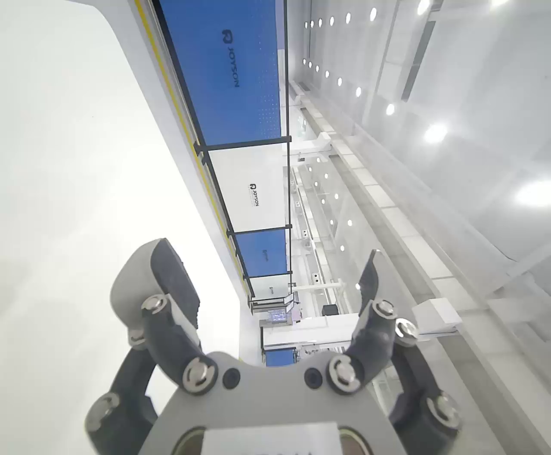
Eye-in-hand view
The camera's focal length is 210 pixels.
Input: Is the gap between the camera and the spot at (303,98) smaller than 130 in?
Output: No
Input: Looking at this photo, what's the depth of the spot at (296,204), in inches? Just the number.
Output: 240.3
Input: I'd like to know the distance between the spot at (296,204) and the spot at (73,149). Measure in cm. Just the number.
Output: 606.1
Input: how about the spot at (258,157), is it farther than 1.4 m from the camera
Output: Yes
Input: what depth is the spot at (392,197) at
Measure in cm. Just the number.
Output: 390.5
